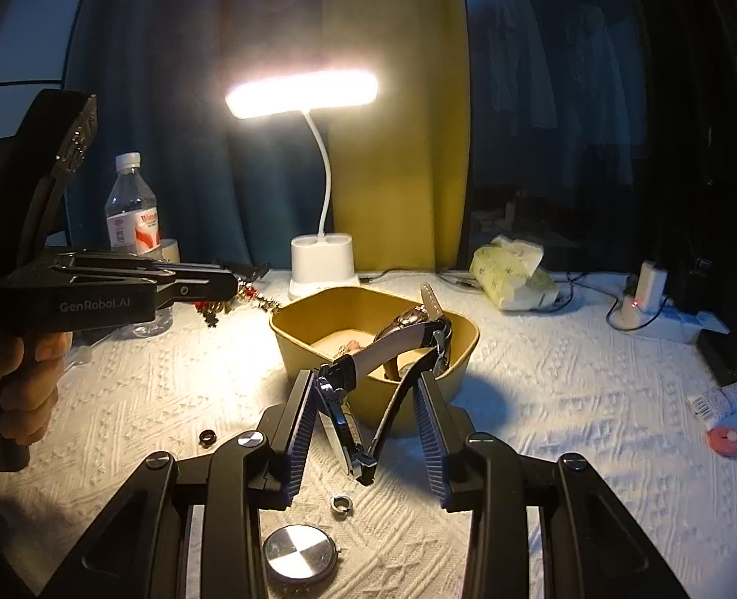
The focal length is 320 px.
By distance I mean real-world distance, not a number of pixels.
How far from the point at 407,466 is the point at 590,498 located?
15.2cm

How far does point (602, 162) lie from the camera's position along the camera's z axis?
0.45 m

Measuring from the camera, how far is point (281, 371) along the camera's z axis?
0.29 metres

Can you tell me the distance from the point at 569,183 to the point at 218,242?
664mm

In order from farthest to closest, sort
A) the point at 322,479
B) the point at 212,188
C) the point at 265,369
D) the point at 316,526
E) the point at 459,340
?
the point at 212,188 > the point at 265,369 > the point at 459,340 > the point at 322,479 > the point at 316,526

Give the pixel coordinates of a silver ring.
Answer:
(342, 503)

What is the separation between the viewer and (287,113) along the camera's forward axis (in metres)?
0.44

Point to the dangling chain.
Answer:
(258, 298)

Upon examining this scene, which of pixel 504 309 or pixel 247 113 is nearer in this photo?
pixel 247 113

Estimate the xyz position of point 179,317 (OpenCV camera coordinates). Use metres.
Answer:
(-0.258, 0.024, 0.380)

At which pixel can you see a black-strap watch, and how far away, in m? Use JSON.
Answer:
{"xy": [394, 345], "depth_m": 0.132}

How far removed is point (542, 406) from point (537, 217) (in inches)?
15.67

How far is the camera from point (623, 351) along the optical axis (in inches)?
10.79

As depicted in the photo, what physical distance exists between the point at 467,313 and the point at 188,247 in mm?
523

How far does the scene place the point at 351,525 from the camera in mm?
145

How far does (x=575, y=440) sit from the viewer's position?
0.598 ft

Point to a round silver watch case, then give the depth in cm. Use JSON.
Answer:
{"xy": [299, 558], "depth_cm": 11.7}

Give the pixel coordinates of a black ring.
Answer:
(208,436)

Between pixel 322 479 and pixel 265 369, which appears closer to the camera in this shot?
pixel 322 479

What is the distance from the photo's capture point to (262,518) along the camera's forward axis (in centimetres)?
14.6

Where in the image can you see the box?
(285, 334)

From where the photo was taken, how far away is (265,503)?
0.06 meters

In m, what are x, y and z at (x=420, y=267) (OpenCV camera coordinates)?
(0.088, -0.055, 0.532)
